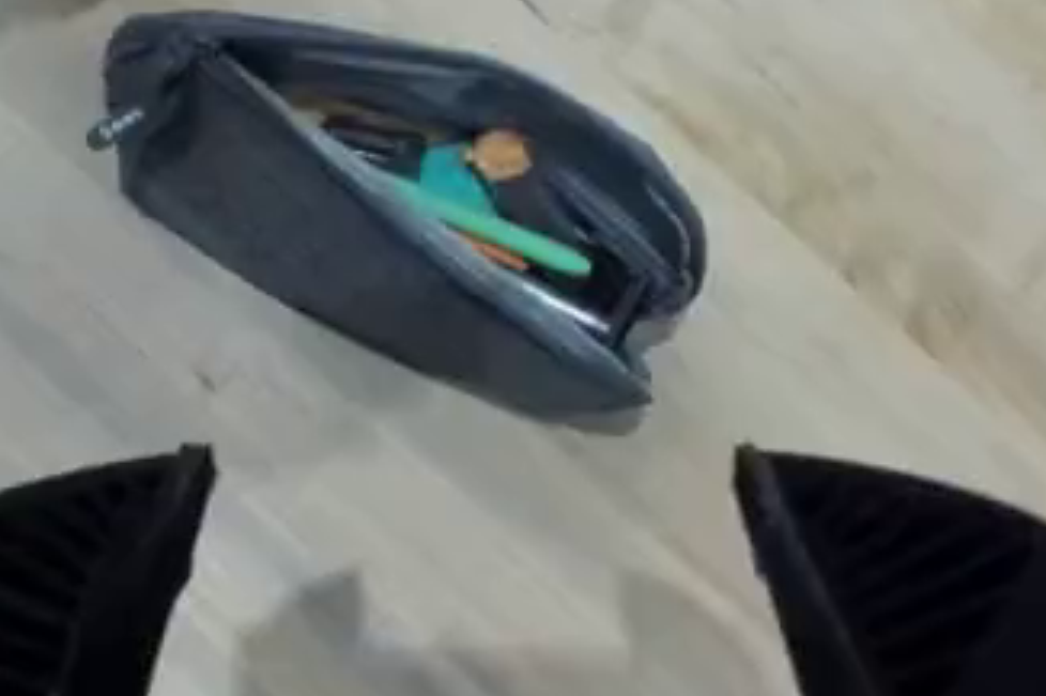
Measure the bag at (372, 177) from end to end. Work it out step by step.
True size ~ 23.3 cm
Edges: (106, 59), (678, 313)
Apparent size = sqrt((678 - 106)**2 + (313 - 59)**2) = 626 px
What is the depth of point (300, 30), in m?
0.397
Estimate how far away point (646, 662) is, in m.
0.467
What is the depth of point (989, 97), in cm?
52.2
